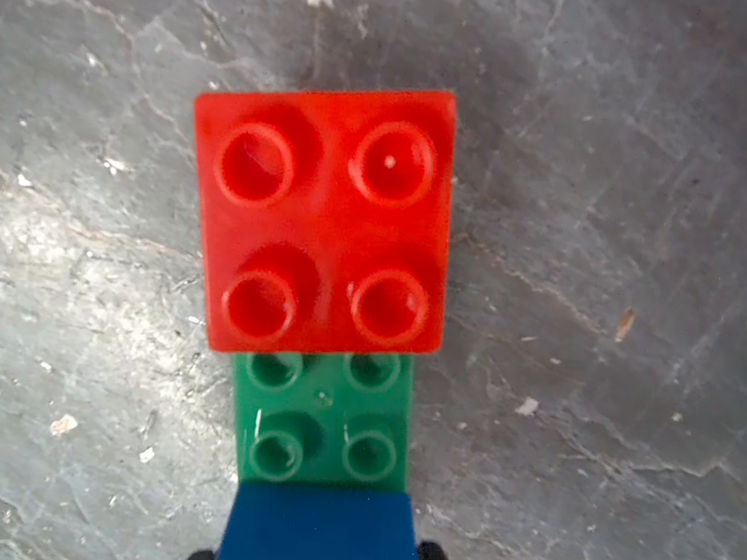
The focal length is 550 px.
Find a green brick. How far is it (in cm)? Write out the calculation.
Location: (318, 406)
Endpoints: (235, 415), (408, 423)
Apparent size = √((408 − 235)² + (423 − 415)²) = 173 px
Physical size ≈ 3.0 cm
Depth = focal length × physical size ÷ apparent size = 550 × 3.0 ÷ 173 = 9.5 cm
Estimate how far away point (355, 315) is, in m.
0.071
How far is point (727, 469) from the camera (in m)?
0.122
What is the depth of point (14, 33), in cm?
10.0
